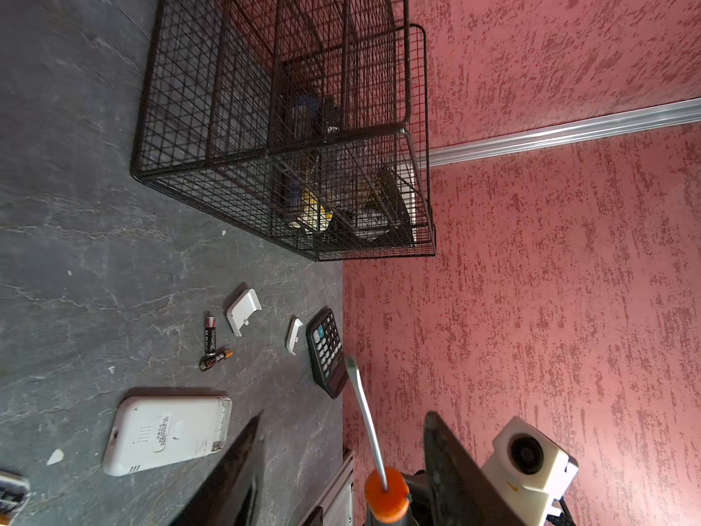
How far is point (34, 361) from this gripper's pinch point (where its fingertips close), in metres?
0.23

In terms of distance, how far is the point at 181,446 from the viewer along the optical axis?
28.2 cm

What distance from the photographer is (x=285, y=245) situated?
0.51 m

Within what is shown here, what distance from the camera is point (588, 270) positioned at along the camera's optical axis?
26.75 inches

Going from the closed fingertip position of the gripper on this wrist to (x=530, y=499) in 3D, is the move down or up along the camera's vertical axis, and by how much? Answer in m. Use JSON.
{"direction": "down", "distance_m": 0.085}

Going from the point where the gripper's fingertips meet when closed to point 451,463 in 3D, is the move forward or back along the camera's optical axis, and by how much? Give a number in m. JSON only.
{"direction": "back", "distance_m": 0.023}

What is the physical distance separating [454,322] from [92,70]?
0.76 m

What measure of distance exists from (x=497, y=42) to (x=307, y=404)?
678 mm

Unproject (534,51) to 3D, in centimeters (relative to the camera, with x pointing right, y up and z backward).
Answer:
(31.1, 33.4, -50.2)

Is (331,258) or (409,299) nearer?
(331,258)

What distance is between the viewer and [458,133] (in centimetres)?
74.1

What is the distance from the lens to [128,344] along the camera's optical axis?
0.838 feet

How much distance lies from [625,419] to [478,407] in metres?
0.28

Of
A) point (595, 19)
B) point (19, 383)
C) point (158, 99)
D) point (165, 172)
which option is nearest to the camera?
point (19, 383)

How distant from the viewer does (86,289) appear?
22.7 cm

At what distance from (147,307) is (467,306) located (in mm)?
680

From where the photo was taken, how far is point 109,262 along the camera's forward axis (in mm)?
244

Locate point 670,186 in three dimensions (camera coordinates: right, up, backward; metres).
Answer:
(0.694, 0.155, -0.652)

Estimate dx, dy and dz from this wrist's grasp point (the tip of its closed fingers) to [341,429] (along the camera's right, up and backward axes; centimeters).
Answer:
(-2.0, -33.1, -63.1)

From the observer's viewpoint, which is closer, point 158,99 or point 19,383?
point 19,383

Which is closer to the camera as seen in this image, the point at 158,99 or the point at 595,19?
the point at 158,99

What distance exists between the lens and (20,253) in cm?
19.2

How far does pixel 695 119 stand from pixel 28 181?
3.549 ft

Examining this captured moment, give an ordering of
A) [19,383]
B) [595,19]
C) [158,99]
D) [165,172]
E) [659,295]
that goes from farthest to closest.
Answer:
[659,295]
[595,19]
[158,99]
[165,172]
[19,383]

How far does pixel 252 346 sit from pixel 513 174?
723mm

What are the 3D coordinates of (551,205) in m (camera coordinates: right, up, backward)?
(0.483, 0.130, -0.720)

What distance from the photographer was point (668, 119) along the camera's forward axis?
64.9cm
